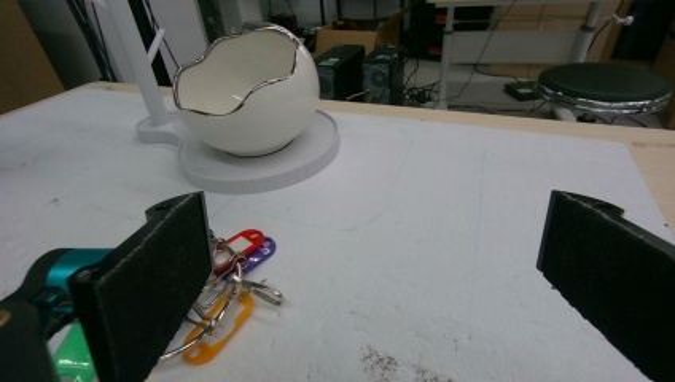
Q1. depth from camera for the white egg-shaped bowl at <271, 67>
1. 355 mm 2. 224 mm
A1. 1.

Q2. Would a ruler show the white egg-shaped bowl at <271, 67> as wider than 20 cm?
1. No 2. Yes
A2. 1.

